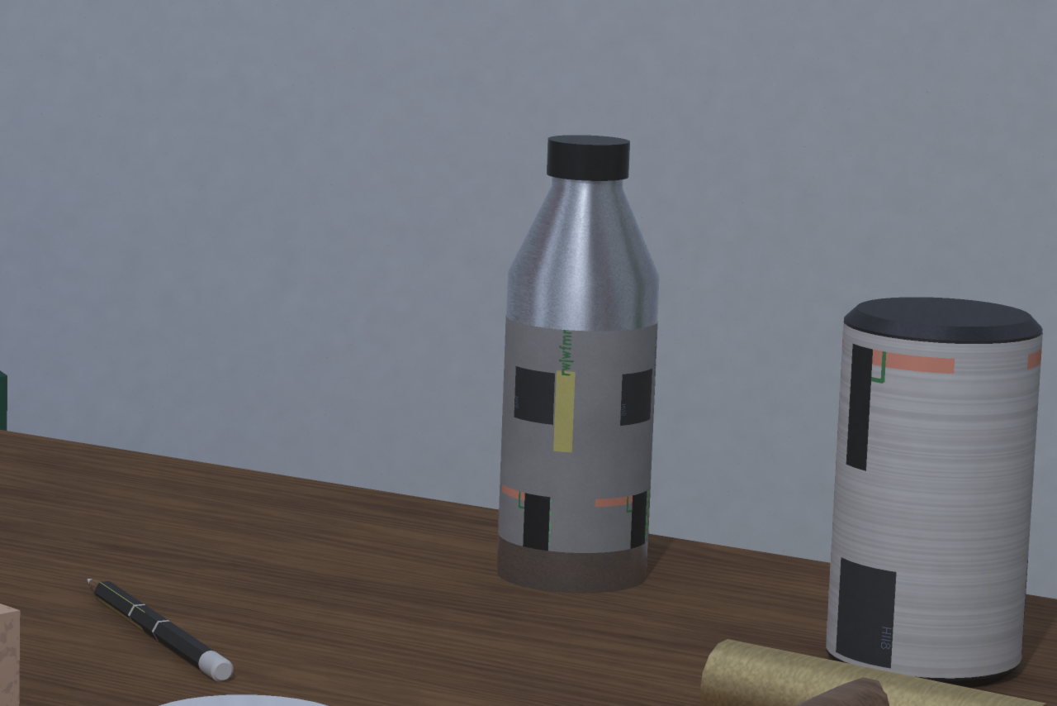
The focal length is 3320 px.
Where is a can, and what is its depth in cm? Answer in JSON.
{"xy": [934, 488], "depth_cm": 108.5}
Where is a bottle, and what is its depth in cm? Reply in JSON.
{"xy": [579, 382], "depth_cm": 119.5}
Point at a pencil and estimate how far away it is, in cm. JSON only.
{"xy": [163, 630], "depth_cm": 111.6}
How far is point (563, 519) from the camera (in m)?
1.205
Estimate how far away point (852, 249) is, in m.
3.689
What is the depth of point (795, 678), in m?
1.026
